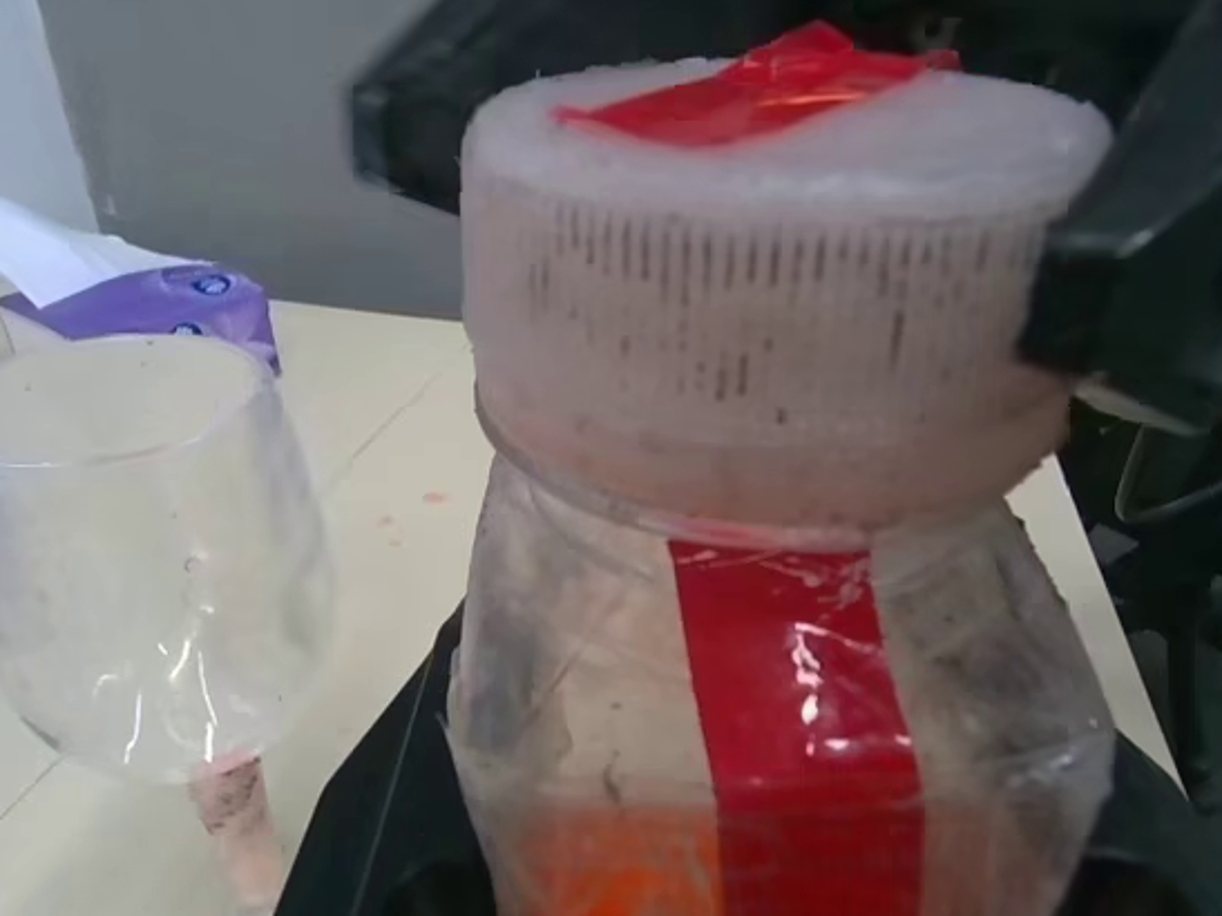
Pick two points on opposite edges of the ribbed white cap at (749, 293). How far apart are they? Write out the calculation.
Real span: about 3.6 cm
Opposite edges: (467, 281), (1025, 306)
Span in pixels = sqrt((1025 - 467)^2 + (306 - 281)^2) = 559 px
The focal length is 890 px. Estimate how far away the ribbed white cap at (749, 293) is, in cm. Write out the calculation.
Distance from the camera = focal length * real span / span in pixels = 890 * 3.6 / 559 = 5.7 cm
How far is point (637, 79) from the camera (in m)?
0.06
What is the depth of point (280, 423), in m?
0.19
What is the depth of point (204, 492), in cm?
17.3
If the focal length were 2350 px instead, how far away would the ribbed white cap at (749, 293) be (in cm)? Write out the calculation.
Distance from the camera = focal length * real span / span in pixels = 2350 * 3.6 / 559 = 15.1 cm
